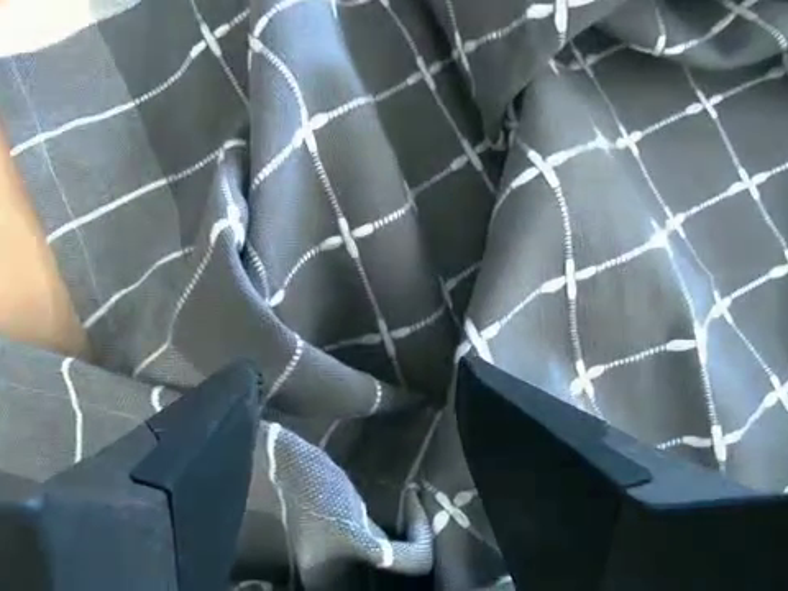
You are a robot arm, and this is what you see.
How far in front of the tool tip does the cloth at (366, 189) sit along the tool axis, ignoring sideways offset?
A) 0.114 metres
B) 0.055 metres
B) 0.055 metres
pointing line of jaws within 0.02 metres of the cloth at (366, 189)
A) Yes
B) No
B) No
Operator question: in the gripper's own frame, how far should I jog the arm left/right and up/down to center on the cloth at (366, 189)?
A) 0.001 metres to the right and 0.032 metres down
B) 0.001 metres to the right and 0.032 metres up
B) 0.001 metres to the right and 0.032 metres up
